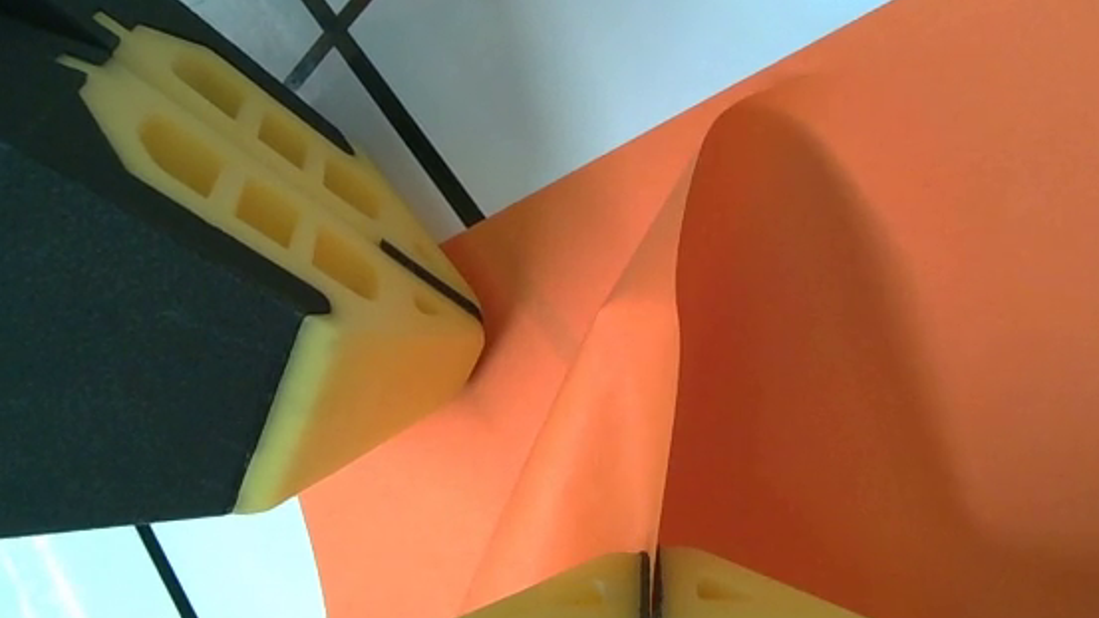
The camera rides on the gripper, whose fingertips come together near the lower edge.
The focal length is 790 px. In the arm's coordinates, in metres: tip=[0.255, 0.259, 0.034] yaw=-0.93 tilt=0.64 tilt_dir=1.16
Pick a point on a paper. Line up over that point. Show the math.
Paper: pixel (996, 318)
Going straight down, the gripper lands at: (708, 552)
Error right in the picture ≈ 0.040 m
Error up in the picture ≈ 0.032 m
Picture right, in the arm's axes = (cos(yaw), sin(yaw)) = (cos(-0.93), sin(-0.93)) = (0.598, -0.802)
Picture up, in the arm's axes = (-sin(yaw), cos(yaw)) = (0.802, 0.598)
Move = error right * picture right + error up * picture up = 0.040 * (0.598, -0.802) + 0.032 * (0.802, 0.598) = (0.050, -0.013) m
New position = tip + move = (0.255, 0.259) + (0.050, -0.013) = (0.305, 0.246) m
Length of the move = sqrt(0.050^2 + (-0.013)^2) = 0.052 m
Already lined up (within 0.02 m)? 0.052 >= 0.02, so no
